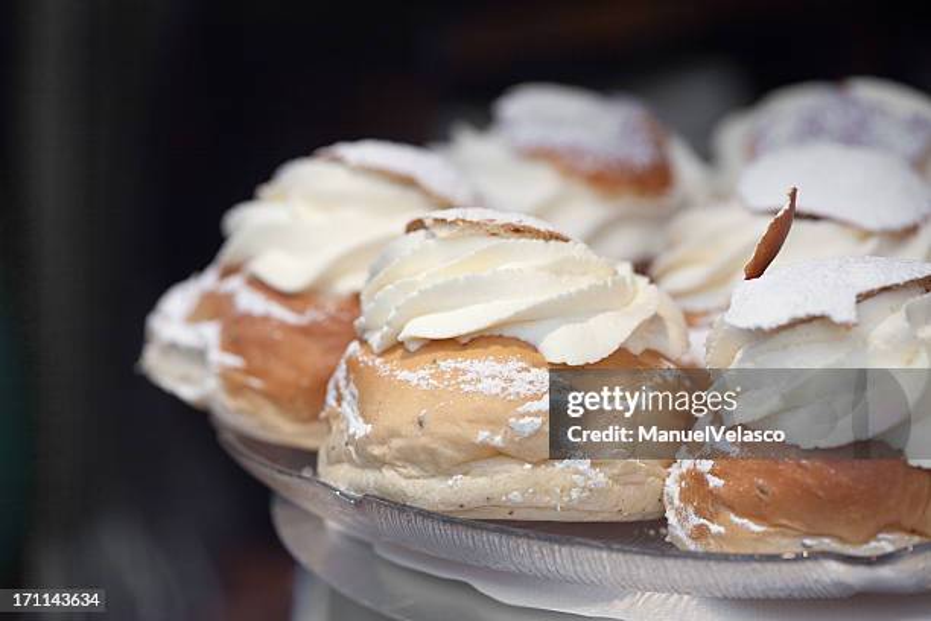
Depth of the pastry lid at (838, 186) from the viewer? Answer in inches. 20.2 inches
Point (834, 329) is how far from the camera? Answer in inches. 16.2 inches
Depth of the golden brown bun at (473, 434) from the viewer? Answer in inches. 17.0 inches
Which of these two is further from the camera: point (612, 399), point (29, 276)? point (29, 276)
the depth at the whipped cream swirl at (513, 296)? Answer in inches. 17.7 inches
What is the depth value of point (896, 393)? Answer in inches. 16.2 inches
